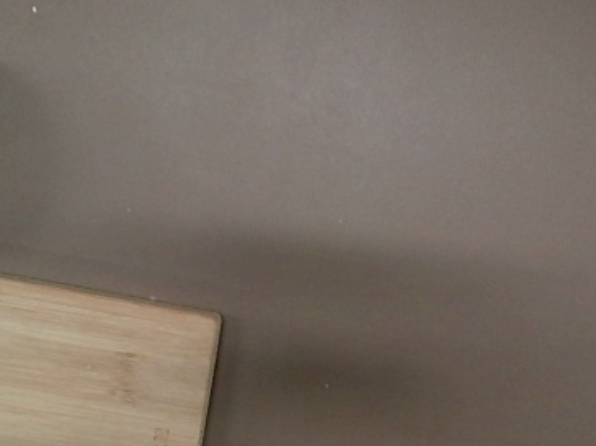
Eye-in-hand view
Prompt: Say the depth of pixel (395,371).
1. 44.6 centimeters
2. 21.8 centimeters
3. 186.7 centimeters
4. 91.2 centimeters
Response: 1.

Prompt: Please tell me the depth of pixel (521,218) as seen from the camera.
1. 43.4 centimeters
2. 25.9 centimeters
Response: 1.

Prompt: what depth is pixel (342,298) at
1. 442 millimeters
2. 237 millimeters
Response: 1.

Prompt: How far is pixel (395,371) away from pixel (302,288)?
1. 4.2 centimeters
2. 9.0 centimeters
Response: 2.

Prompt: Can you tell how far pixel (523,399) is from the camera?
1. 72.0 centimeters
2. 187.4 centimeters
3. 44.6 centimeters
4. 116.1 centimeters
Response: 3.

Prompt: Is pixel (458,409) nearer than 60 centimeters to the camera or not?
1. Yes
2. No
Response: 1.

